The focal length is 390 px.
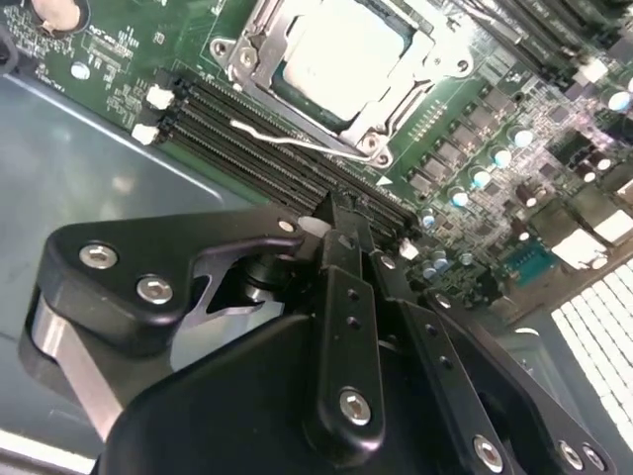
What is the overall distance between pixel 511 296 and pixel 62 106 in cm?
26.0

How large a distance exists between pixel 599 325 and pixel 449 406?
0.159 metres

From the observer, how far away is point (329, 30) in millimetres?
163

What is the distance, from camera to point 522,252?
0.749 feet

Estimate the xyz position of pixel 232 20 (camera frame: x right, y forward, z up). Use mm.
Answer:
(-36, 169, 94)

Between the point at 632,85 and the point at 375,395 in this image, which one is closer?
the point at 375,395

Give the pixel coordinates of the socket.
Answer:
[340,64]

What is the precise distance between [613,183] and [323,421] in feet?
0.678

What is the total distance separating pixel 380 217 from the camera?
0.220 meters

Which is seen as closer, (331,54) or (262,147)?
(331,54)

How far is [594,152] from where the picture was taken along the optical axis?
7.46 inches

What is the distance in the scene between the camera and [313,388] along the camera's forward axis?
0.065 metres

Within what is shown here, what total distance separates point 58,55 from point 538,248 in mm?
267

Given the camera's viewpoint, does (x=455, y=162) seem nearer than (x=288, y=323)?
No

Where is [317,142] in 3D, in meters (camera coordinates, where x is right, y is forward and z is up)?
(0.002, 0.199, 0.047)

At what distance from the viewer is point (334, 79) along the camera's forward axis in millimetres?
174

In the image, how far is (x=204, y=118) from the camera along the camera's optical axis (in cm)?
19.2

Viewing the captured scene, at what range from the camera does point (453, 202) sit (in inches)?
8.13
